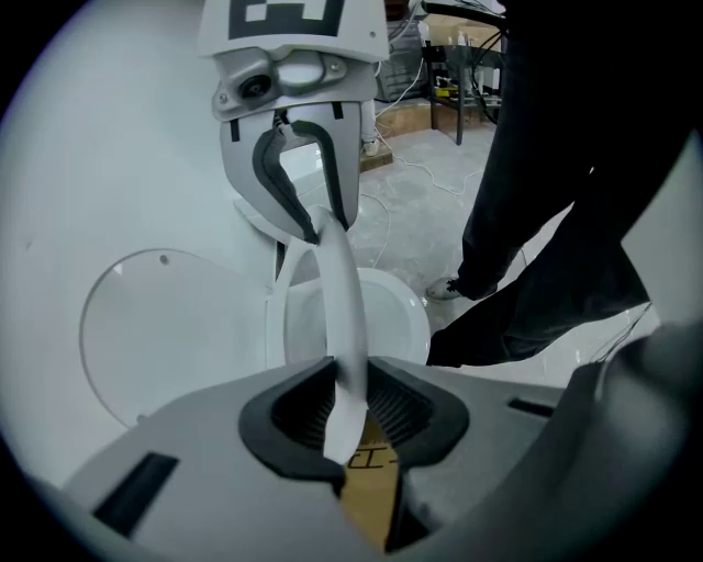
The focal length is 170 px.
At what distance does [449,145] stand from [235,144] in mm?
1682

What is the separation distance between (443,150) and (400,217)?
82.7cm

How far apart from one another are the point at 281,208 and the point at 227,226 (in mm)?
795

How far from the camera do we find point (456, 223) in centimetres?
79.2

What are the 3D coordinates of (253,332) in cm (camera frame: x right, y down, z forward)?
(-25.0, 13.5, 38.1)

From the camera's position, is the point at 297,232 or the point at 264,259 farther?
the point at 264,259

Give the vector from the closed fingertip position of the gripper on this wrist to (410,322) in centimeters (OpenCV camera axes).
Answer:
(13.1, 4.5, 25.4)

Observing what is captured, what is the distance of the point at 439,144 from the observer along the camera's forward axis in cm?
107.2

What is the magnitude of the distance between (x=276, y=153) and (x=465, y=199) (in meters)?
1.103

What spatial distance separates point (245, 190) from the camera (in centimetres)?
10.4

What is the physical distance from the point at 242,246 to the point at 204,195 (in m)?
0.303

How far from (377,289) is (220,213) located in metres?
0.799

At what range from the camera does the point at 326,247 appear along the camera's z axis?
131 millimetres

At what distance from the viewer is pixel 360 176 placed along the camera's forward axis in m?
1.169

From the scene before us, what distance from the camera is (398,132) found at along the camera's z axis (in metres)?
1.255

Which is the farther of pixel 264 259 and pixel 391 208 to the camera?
pixel 391 208

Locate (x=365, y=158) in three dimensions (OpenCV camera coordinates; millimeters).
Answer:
(114, -930, 1097)

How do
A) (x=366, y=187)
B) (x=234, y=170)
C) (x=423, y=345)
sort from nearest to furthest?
(x=234, y=170) → (x=423, y=345) → (x=366, y=187)

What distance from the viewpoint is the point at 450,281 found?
651 millimetres

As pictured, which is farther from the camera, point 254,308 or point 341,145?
point 254,308

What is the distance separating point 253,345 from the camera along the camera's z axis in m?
0.367

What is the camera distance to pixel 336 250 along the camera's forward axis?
0.429ft

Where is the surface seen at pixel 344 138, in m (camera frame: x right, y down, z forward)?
(-0.004, -0.099, 0.095)

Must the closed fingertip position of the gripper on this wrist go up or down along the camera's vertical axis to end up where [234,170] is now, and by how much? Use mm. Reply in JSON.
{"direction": "up", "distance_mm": 133}

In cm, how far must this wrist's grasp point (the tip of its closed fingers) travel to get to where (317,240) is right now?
10.1

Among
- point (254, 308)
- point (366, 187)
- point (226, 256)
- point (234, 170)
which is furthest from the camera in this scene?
point (366, 187)

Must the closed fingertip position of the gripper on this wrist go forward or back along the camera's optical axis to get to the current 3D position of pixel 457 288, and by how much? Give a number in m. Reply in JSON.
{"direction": "forward", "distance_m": 0.501}
